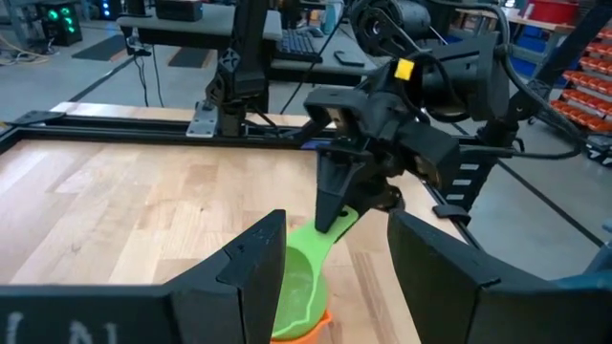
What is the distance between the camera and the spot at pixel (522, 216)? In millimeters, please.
2027 mm
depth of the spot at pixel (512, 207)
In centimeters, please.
210.2 cm
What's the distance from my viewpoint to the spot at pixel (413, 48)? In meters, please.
0.296 m
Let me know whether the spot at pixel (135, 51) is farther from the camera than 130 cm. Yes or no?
No
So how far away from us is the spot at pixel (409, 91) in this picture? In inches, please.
12.1 in
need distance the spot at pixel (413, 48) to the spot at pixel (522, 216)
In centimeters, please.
220.9 cm
